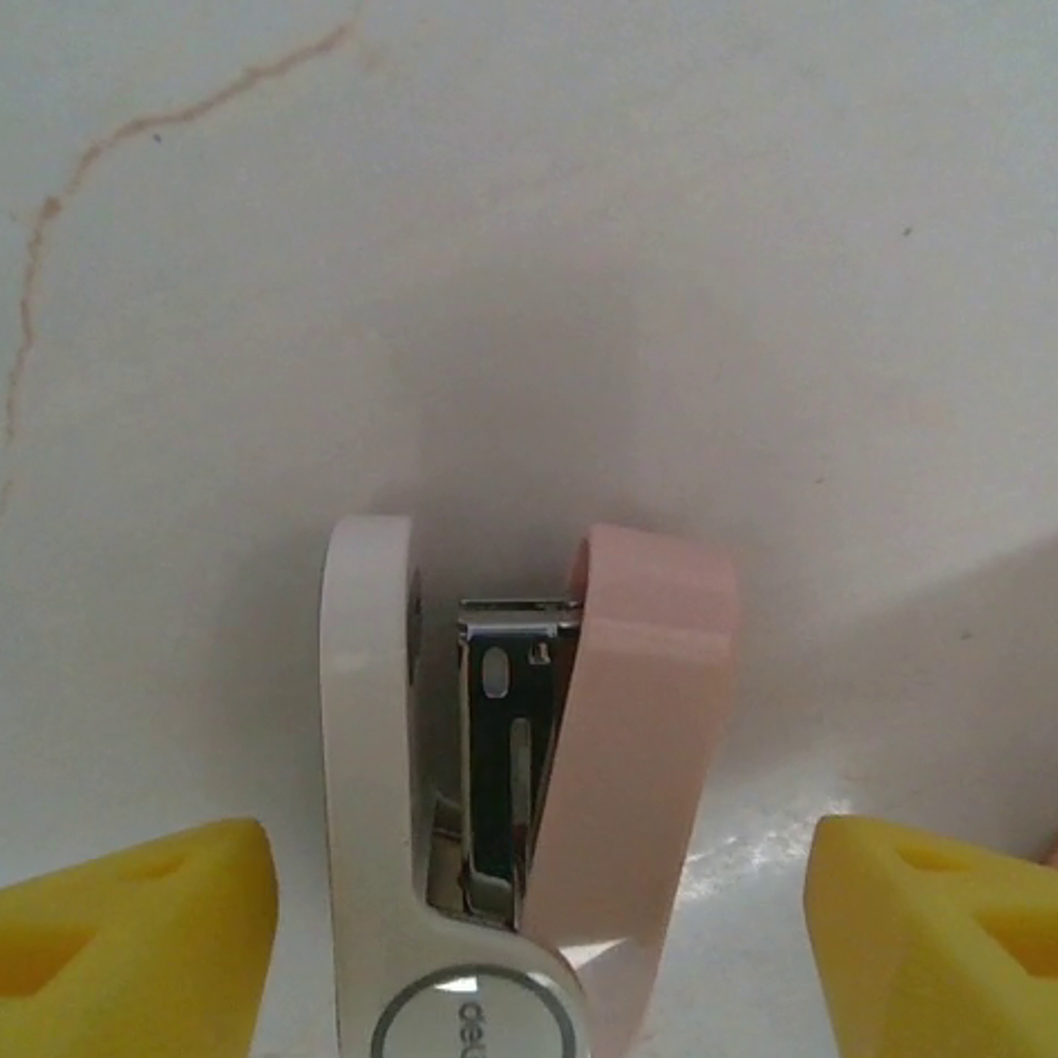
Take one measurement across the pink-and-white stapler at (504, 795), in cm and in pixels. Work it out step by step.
Physical size: about 3.7 cm
Edges: (325, 795), (701, 795)
Size in the image = 701 - 325 = 376 px
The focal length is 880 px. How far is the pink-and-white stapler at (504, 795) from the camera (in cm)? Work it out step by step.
Distance = focal length * physical size / size in the image = 880 * 3.7 / 376 = 8.7 cm
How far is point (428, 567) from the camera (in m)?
0.107
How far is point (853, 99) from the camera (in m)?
0.098
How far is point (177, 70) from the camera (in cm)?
9.6
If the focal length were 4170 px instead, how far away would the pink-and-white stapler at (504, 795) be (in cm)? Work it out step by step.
Distance = focal length * physical size / size in the image = 4170 * 3.7 / 376 = 41.0 cm
